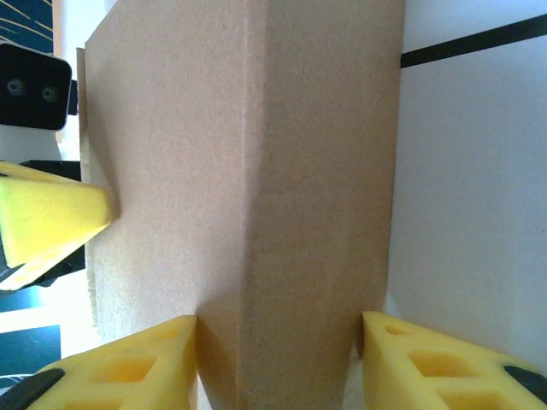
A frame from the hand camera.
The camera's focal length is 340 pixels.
camera-to-spot at pixel 308,282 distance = 7.6 centimeters
nearest to cam (the spot at pixel 351,363|the spot at pixel 100,161) = The spot at pixel 351,363
Euclidean the spot at pixel 100,161–the spot at pixel 448,32 = 14.7 centimeters
3D distance between the spot at pixel 290,190 and the spot at pixel 351,363 = 5.1 centimeters
